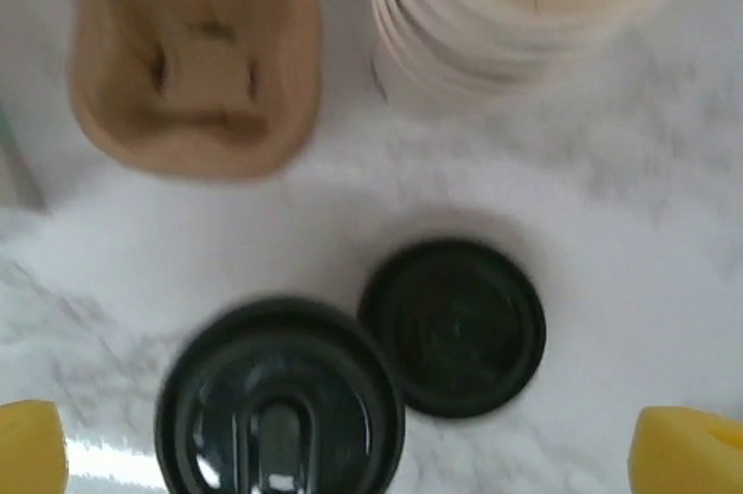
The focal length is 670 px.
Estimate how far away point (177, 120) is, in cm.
31.4
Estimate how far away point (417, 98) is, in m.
0.296
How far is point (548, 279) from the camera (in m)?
0.359
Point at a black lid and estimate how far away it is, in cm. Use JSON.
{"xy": [279, 422], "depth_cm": 22.1}
